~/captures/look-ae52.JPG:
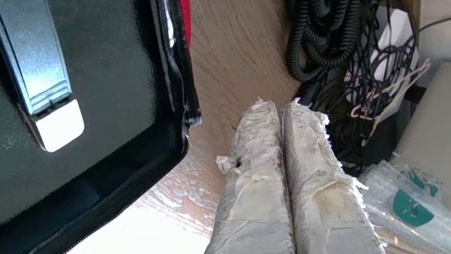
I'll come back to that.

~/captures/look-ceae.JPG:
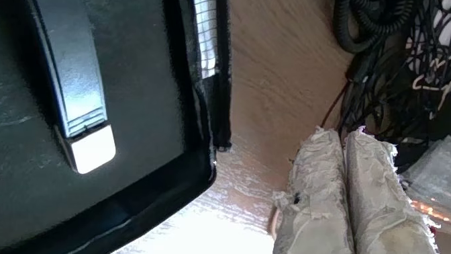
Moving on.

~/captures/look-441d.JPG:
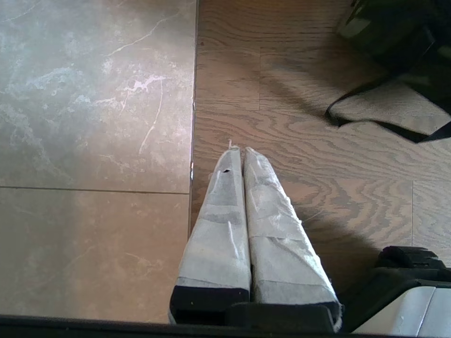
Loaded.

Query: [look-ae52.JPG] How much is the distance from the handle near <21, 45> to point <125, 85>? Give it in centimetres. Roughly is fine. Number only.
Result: 8
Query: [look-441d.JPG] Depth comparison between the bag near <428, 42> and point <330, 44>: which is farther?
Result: point <330, 44>
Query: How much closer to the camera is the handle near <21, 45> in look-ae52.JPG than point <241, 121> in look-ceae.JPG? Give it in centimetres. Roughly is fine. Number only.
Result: 42
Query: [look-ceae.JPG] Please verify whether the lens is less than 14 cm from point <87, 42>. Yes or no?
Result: No.
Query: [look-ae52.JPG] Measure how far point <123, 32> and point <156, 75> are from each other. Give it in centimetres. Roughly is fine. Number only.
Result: 4
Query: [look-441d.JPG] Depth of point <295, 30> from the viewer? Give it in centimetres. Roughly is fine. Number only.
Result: 63
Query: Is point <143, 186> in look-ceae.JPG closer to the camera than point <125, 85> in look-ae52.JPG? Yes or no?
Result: No.
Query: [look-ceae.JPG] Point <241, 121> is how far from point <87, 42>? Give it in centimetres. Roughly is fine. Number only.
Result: 38
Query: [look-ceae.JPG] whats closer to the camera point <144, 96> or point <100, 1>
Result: point <100, 1>
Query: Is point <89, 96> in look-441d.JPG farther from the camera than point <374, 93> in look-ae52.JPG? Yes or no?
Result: No.
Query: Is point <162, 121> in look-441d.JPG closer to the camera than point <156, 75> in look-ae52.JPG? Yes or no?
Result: No.
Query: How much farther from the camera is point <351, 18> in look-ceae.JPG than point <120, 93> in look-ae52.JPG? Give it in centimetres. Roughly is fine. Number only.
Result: 42
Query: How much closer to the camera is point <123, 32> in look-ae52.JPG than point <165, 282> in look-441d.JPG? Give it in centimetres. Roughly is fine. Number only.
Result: 34
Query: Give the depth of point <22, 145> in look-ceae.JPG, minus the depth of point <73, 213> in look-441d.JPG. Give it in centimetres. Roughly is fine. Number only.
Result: -34
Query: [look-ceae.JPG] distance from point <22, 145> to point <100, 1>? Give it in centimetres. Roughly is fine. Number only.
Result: 8
